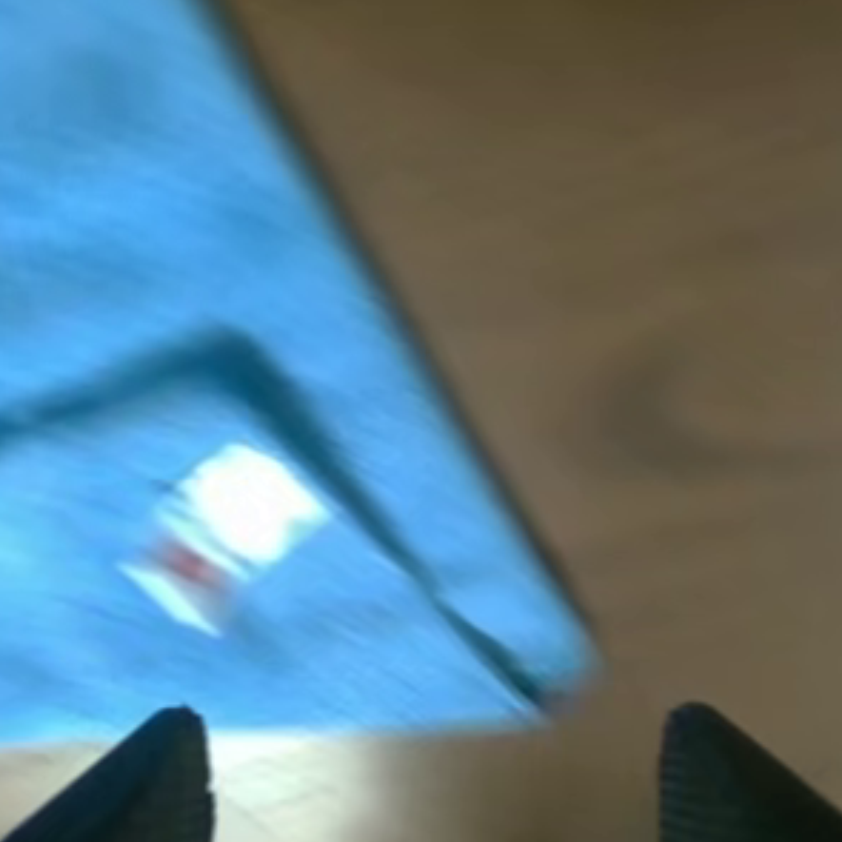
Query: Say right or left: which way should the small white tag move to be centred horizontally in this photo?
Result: right
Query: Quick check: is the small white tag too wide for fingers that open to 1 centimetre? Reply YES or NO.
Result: YES
